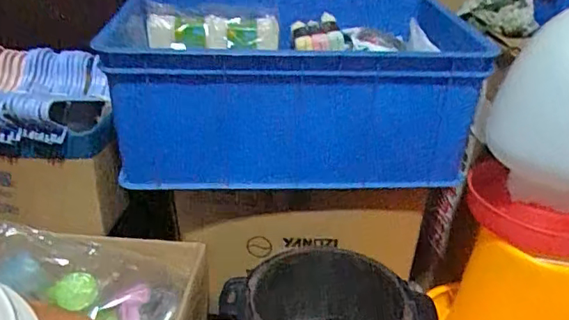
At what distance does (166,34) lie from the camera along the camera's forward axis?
1023mm

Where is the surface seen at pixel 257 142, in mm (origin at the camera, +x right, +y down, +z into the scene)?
(-44, -29, 829)

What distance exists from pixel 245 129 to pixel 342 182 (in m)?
0.19

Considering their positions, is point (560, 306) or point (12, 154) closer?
point (560, 306)

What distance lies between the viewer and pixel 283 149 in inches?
33.14

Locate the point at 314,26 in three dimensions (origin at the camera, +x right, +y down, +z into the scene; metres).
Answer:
(0.061, -0.270, 1.040)

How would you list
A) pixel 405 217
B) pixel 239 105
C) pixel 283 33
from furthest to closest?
1. pixel 283 33
2. pixel 405 217
3. pixel 239 105

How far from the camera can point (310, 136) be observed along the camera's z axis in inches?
32.98

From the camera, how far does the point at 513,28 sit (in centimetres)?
93.5

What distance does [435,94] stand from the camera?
80.0 centimetres

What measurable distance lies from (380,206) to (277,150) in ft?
0.73

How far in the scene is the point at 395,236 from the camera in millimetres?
950

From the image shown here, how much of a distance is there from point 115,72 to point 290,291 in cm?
42.1

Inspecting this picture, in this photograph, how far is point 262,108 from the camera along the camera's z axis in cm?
79.7

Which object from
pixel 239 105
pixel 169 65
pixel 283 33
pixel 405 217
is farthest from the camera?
pixel 283 33

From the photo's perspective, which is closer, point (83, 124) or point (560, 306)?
point (560, 306)

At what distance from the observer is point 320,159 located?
0.85 metres

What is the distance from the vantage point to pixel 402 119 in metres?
0.82

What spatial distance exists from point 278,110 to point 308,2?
340 millimetres

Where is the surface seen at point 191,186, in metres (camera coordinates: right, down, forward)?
(-0.152, 0.043, 0.850)

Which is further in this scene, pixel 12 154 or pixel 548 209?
pixel 12 154

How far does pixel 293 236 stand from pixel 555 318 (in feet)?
1.48

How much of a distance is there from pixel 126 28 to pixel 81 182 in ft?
0.93
